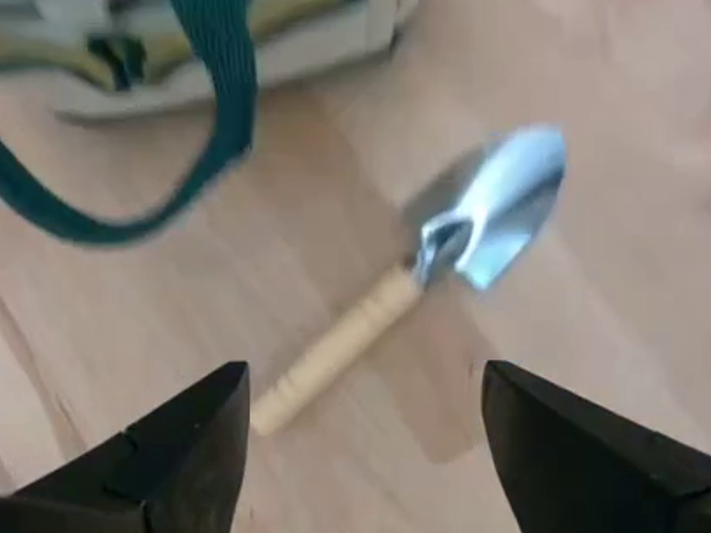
[request] Let me know the depth of the wooden-handled trowel at column 446, row 250. No need to be exact.
[reply] 24 centimetres
[request] In this picture, how far from the camera is the spot at pixel column 381, row 273? No need to be exact.
[reply] 24 centimetres
[request] what is distance of the spot at pixel column 386, row 387 to the camera
No need to be exact.
[reply] 24 centimetres
[request] Which one is deeper in the image, the spot at pixel column 37, row 116 or the spot at pixel column 103, row 20?
[reply] The spot at pixel column 37, row 116
